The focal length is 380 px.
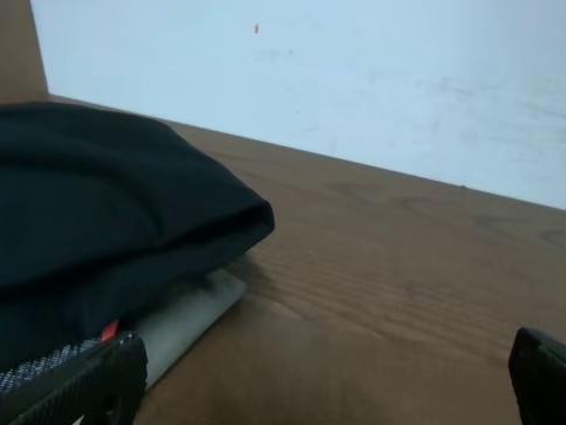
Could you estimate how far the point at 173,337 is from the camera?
26.5 centimetres

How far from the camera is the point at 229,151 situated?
0.585 meters

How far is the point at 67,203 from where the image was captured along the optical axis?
0.189 metres

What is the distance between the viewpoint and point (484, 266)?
416mm

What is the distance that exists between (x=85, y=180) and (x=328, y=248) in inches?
10.46

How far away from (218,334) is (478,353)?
8.51 inches

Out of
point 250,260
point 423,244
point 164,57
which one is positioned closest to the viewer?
point 250,260

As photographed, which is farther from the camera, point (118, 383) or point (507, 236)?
point (507, 236)

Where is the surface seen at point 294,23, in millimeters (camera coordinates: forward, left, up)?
(541, -17, 267)

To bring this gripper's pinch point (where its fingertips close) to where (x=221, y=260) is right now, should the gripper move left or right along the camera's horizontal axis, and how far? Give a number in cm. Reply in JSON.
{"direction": "left", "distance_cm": 4.2}

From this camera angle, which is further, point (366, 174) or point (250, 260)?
point (366, 174)

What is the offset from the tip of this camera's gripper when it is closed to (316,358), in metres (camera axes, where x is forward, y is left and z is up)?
(0.197, -0.017, -0.077)

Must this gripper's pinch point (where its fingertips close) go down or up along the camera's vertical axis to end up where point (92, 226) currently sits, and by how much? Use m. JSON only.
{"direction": "up", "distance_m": 0.028}

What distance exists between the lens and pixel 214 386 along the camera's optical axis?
10.44 inches

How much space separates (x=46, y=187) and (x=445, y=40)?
506 millimetres

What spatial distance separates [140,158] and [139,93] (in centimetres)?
50.0

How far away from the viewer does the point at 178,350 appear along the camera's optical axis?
0.268 m

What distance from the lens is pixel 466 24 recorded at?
48.6cm

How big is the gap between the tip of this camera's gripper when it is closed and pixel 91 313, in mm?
142

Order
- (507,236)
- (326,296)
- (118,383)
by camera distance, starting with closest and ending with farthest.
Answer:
(118,383) → (326,296) → (507,236)

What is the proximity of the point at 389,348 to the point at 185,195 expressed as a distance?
20.9 centimetres

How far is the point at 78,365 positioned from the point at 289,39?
553 mm

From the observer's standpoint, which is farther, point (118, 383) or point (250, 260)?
point (250, 260)

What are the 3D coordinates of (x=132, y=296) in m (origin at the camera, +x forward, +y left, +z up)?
(0.199, 0.074, -0.042)

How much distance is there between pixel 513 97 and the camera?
1.675 feet

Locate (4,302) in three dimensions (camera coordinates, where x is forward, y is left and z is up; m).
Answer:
(0.176, 0.119, -0.039)

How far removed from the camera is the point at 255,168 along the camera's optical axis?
0.550m
